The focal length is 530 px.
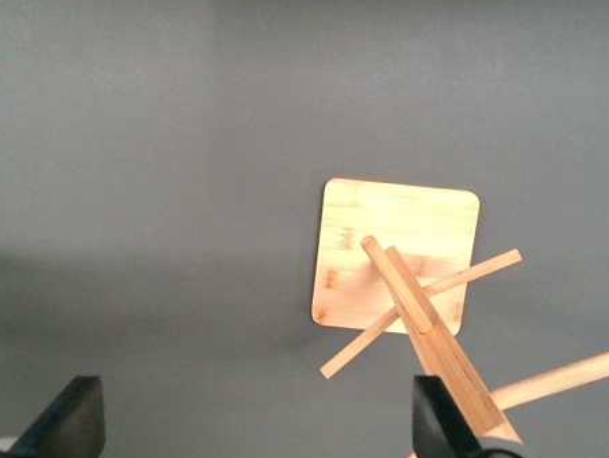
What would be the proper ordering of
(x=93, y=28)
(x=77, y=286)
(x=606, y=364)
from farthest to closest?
(x=77, y=286) > (x=93, y=28) > (x=606, y=364)

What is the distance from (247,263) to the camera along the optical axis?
1.897ft

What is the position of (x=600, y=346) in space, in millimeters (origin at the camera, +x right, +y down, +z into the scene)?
(325, 129, 597)

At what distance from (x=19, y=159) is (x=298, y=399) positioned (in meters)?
0.408

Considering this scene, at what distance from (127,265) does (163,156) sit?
0.129 m

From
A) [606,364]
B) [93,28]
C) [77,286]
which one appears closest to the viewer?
[606,364]

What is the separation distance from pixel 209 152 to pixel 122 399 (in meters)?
0.305

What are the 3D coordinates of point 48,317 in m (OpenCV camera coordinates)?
(-0.291, 0.101, 0.591)

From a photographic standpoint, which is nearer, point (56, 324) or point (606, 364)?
point (606, 364)

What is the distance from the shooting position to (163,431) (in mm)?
618

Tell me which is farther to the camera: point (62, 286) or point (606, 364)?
point (62, 286)

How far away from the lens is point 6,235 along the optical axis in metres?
0.573

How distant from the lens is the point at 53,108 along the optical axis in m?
0.545

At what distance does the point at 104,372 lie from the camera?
60.4cm

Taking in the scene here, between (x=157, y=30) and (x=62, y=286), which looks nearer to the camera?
(x=157, y=30)

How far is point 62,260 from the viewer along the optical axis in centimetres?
57.8

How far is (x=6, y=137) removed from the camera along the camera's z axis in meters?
0.551

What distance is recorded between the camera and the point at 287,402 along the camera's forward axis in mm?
611

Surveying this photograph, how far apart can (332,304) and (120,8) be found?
380 mm

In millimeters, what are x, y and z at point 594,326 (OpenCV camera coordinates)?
(317, 106, 593)

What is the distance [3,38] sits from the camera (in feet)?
1.741

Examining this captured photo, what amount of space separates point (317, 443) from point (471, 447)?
54.1cm

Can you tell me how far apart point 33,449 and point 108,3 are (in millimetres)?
516
